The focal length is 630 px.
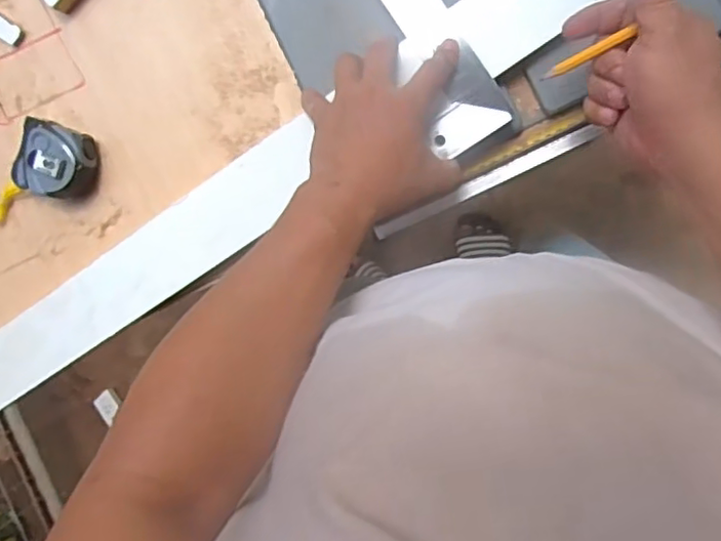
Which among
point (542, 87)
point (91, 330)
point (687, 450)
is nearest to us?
point (687, 450)

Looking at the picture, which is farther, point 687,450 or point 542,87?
point 542,87

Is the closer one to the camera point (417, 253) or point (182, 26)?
point (182, 26)

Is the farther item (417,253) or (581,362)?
(417,253)

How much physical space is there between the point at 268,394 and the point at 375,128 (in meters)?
0.20

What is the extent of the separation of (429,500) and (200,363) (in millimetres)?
165

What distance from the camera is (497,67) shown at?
487 millimetres

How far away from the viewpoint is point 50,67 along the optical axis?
0.56 meters

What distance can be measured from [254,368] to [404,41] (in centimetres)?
29.0

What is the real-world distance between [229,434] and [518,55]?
0.35m

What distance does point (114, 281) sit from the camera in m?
0.56

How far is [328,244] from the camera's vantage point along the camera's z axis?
409 mm

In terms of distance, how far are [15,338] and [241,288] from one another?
32.0 cm

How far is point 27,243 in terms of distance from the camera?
584 mm

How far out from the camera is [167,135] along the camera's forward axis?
54.8 centimetres

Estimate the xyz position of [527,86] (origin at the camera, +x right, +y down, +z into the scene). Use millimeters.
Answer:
(137, -151, 508)

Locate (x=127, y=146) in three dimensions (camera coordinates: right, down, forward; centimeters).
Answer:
(-21.2, -11.3, 55.6)

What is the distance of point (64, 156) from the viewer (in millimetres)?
536

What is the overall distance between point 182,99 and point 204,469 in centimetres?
34.1

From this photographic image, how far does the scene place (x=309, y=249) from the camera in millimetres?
401

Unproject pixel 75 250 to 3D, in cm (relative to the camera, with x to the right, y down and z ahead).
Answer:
(-26.9, -1.9, 58.2)

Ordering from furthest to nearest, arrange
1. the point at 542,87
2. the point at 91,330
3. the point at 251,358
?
the point at 91,330 → the point at 542,87 → the point at 251,358

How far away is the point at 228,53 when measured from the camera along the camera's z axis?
533 mm
